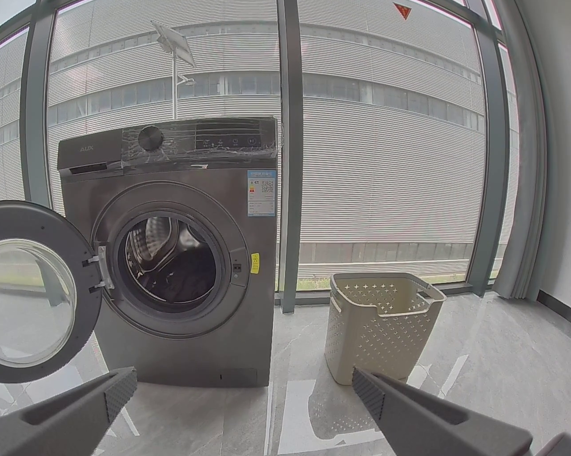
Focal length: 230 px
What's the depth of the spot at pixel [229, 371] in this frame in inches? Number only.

25.0

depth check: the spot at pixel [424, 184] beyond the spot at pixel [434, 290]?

Yes

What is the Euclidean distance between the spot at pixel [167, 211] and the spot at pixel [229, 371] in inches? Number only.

20.9

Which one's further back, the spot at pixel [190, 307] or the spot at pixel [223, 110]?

spot at pixel [223, 110]

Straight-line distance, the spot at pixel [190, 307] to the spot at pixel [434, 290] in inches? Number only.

32.8

